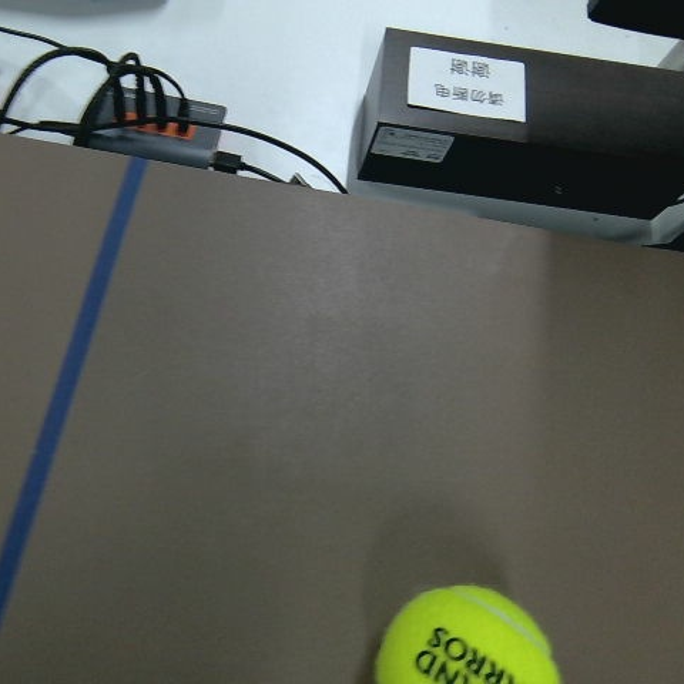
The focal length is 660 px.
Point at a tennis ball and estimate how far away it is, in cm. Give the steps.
Position in the image: (458, 634)
Opposite edges: (385, 634), (543, 634)
Apparent size = 543 - 385 = 158 px
True size ≈ 6.0 cm
Distance from the camera = focal length × true size / apparent size = 660 × 6.0 / 158 = 25.1 cm
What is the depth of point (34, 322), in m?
0.330
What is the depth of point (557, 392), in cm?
33.7
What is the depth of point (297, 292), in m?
0.345
